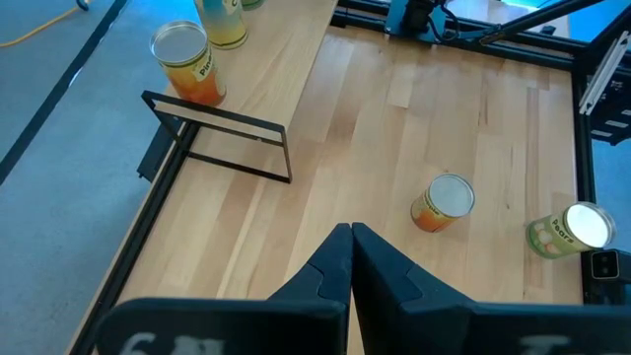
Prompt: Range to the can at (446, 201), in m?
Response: It's about 0.466 metres away.

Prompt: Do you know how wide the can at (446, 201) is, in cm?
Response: roughly 5.8 centimetres

